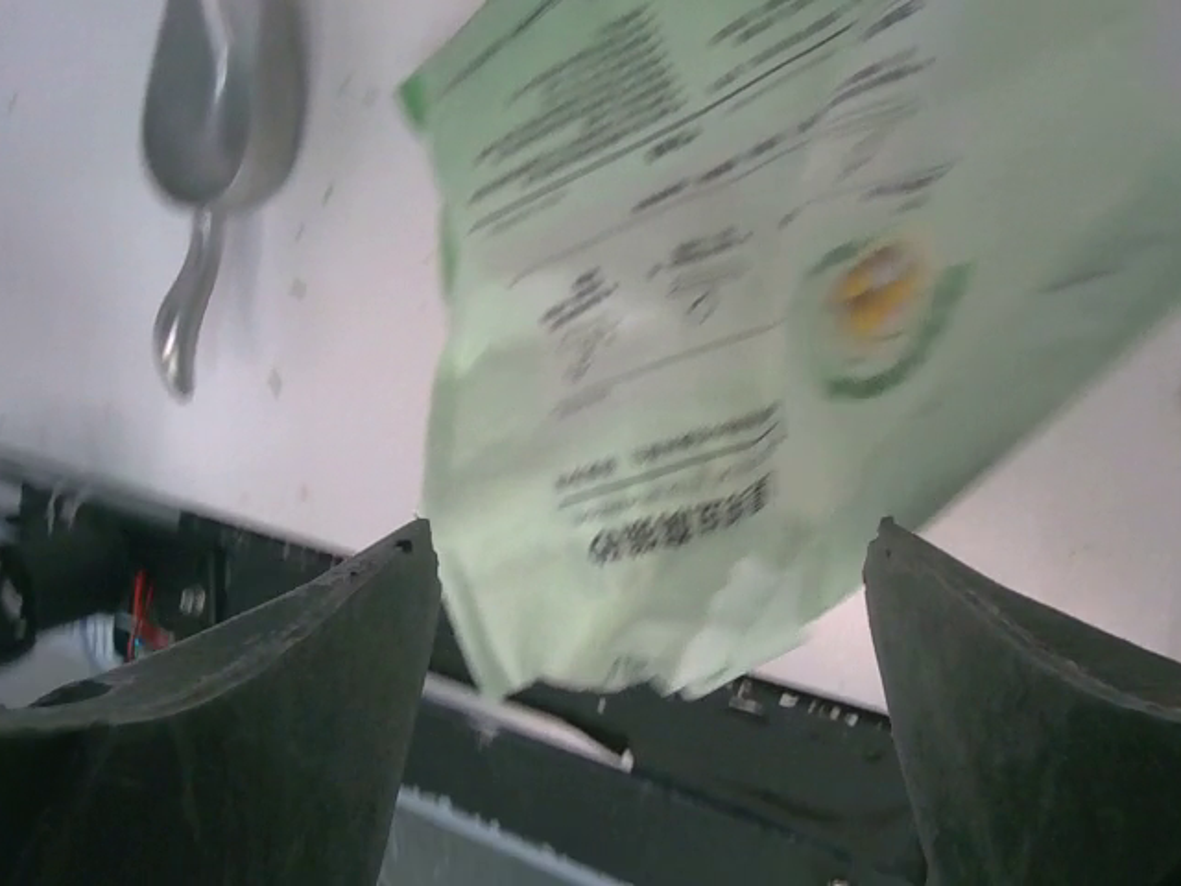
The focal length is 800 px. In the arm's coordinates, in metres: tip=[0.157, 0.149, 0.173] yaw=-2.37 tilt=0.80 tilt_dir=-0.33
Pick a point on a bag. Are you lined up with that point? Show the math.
Bag: at (831, 220)
Spot straight below the gripper: (810, 431)
Gap right in the picture ≈ 0.002 m
Gap up in the picture ≈ 0.065 m
Picture right, in the arm's axes = (cos(yaw), sin(yaw)) = (cos(-2.37), sin(-2.37)) = (-0.717, -0.697)
Picture up, in the arm's axes = (-sin(yaw), cos(yaw)) = (0.697, -0.717)
Move = gap right × picture right + gap up × picture up = 0.002 × (-0.717, -0.697) + 0.065 × (0.697, -0.717) = (0.044, -0.048) m
Target = tip + move = (0.157, 0.149) + (0.044, -0.048) = (0.201, 0.101) m
Length of the move = √(0.044² + (-0.048)²) = 0.065 m
Lined up (within 0.02 m)? 0.065 ≥ 0.02, so no
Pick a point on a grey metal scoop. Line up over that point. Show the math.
Grey metal scoop: at (227, 72)
Spot straight below the gripper: (810, 431)
Gap right in the picture ≈ -0.312 m
Gap up in the picture ≈ 0.148 m
Picture right, in the arm's axes = (cos(yaw), sin(yaw)) = (cos(-2.37), sin(-2.37)) = (-0.717, -0.697)
Picture up, in the arm's axes = (-sin(yaw), cos(yaw)) = (0.697, -0.717)
Move = gap right × picture right + gap up × picture up = -0.312 × (-0.717, -0.697) + 0.148 × (0.697, -0.717) = (0.327, 0.111) m
Target = tip + move = (0.157, 0.149) + (0.327, 0.111) = (0.484, 0.260) m
Length of the move = √(0.327² + 0.111²) = 0.345 m
Already lined up (within 0.02 m)? 0.345 ≥ 0.02, so no
